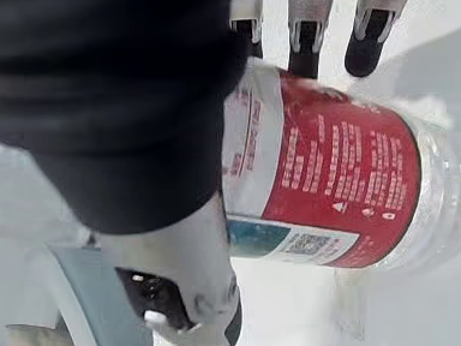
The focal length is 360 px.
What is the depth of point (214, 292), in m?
0.071
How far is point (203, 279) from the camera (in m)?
0.068
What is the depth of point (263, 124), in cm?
8.6
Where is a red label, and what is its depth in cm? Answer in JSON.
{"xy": [348, 157], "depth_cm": 9.8}
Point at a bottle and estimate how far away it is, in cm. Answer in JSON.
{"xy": [339, 182], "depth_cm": 9.6}
